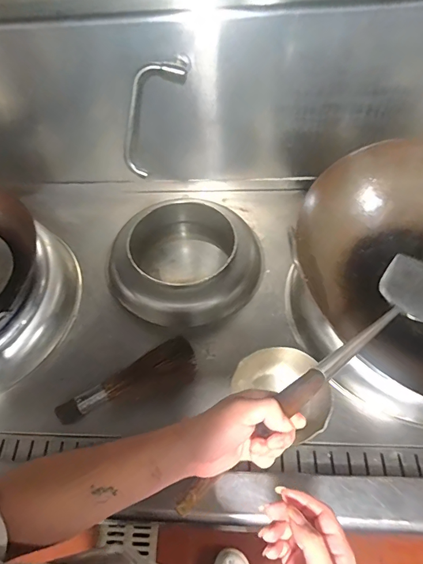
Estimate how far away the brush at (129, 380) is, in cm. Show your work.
Edges: (54, 414), (195, 354)
Real size across the line of sight ≈ 31.8 cm
Apparent size = √((195 − 54)² + (414 − 354)²) = 153 px
Focal length ≈ 390 px
Distance from the camera = focal length × real size / apparent size = 390 × 31.8 / 153 = 81.1 cm
